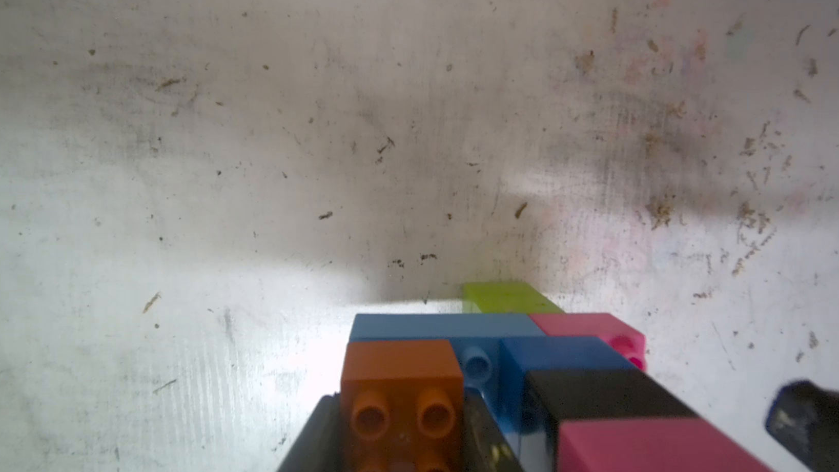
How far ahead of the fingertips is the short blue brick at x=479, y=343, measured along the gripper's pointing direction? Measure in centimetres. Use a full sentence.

In the gripper's forward direction, the gap from the tips to the short blue brick at x=479, y=343 measures 2.4 cm.

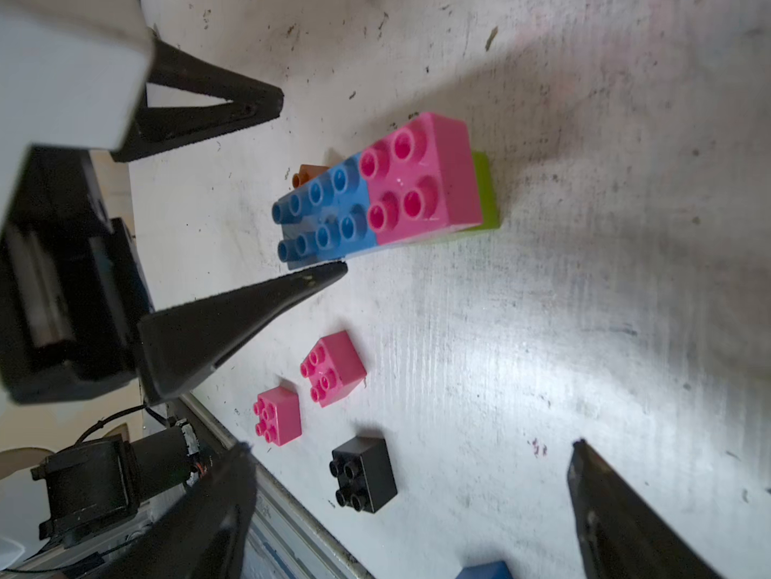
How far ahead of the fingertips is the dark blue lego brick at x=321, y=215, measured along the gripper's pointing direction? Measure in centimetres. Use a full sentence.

In the gripper's forward direction, the gap from the tips to the dark blue lego brick at x=321, y=215 measures 7.5 cm.

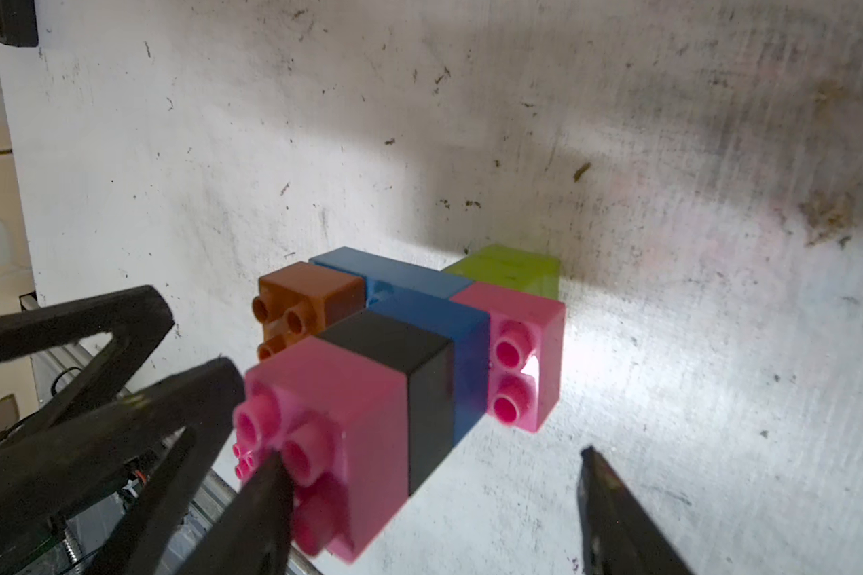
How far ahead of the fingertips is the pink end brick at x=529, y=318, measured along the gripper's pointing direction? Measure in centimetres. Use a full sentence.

In the gripper's forward direction, the gap from the tips to the pink end brick at x=529, y=318 measures 4.5 cm.

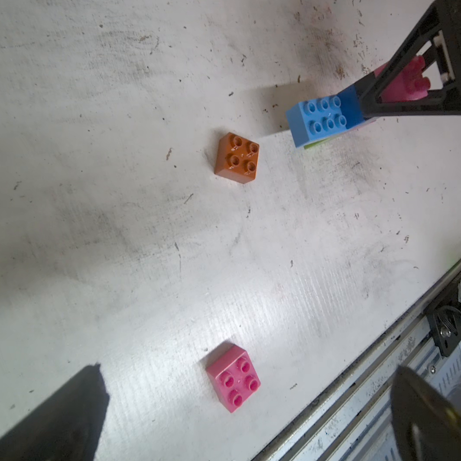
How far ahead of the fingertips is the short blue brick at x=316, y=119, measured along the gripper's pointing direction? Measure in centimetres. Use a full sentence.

In the gripper's forward direction, the gap from the tips to the short blue brick at x=316, y=119 measures 19.4 cm.

